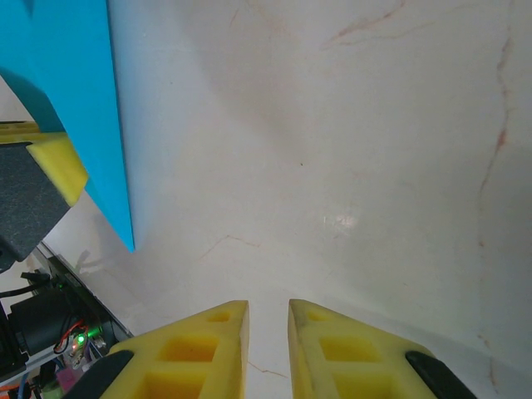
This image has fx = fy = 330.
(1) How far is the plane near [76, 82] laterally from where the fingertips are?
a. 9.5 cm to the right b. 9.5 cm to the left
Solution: b.
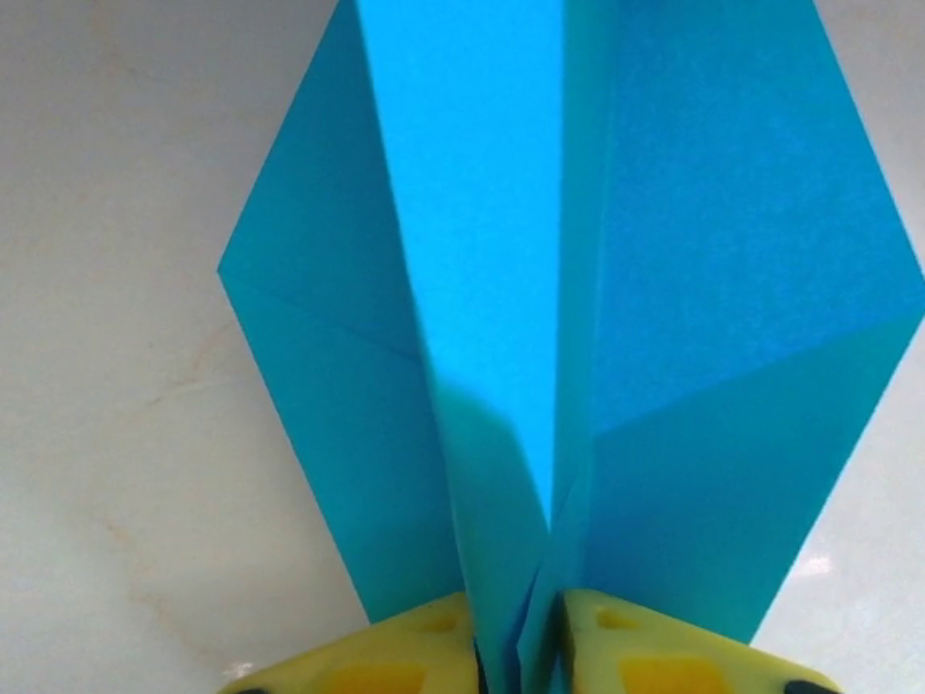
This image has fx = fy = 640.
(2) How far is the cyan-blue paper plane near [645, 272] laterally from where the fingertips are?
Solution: 1.7 cm to the right
